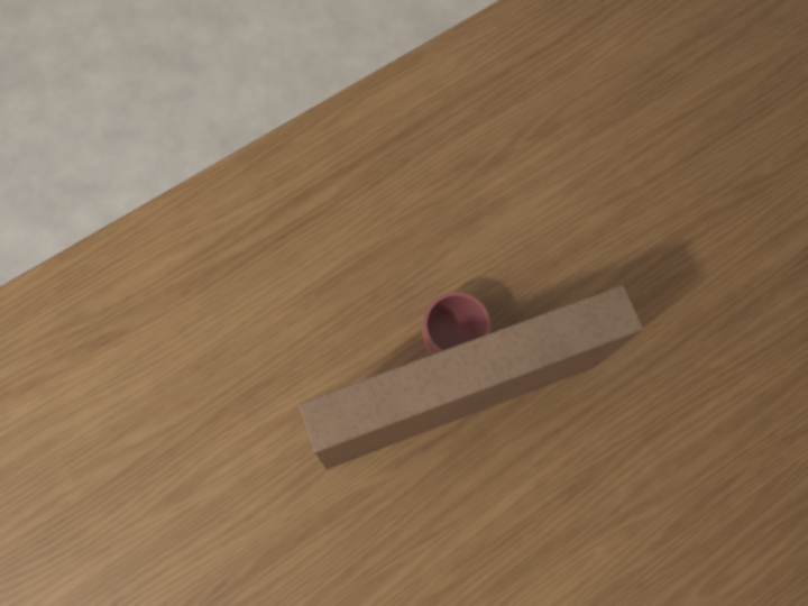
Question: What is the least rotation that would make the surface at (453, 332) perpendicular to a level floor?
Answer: 90°.

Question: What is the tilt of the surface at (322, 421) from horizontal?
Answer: 0°.

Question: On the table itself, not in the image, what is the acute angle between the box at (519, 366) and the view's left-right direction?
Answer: 21°.

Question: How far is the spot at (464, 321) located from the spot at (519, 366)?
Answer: 12.6 centimetres.

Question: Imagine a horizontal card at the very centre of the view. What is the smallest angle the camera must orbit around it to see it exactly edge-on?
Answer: 73°.

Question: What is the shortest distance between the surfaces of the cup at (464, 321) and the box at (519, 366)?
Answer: 0.5 centimetres.

